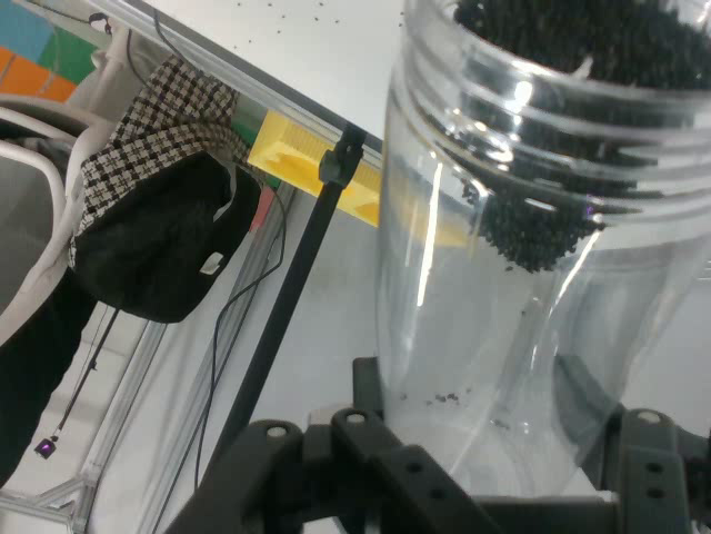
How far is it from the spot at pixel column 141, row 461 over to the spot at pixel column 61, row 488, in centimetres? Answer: 73.5
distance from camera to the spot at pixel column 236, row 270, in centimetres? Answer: 257.1
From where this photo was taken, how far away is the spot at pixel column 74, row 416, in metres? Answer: 3.216
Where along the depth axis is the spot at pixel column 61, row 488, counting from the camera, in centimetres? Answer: 314.0
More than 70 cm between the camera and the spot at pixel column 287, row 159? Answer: yes
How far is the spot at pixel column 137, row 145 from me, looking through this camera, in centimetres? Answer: 118.6
